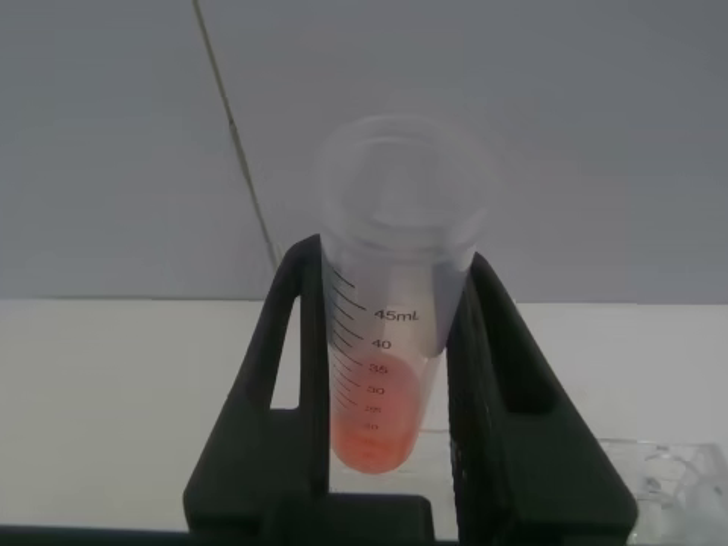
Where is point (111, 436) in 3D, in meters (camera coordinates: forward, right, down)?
(0.395, -0.209, 0.135)

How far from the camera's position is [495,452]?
0.238 feet

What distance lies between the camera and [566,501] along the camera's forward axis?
6.5cm

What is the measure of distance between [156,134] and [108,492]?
27.8cm

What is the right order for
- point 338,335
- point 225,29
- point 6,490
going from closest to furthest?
1. point 338,335
2. point 225,29
3. point 6,490

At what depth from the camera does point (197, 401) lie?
1.349 feet

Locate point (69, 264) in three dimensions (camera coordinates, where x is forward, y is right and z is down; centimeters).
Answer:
(49.4, -30.5, -0.9)

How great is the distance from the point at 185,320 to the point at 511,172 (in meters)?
0.334

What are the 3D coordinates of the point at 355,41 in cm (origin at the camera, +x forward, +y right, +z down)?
(32.3, -0.6, -15.1)

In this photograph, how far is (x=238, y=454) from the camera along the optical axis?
0.233ft

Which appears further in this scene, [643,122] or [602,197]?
[602,197]

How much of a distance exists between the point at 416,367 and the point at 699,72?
0.312 metres

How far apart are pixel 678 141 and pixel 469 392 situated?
0.338m

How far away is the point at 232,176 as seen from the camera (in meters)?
0.403

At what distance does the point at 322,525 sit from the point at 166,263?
18.00 inches

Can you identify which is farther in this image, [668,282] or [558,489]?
[668,282]

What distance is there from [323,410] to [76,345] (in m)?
0.490

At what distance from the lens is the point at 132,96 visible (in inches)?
14.43

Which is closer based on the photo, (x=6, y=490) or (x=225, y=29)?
(x=225, y=29)

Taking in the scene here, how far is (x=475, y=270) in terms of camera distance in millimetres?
110

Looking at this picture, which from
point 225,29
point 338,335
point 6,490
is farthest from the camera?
point 6,490

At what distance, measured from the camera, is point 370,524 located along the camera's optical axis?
6.1 cm

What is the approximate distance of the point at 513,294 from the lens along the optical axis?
449 mm
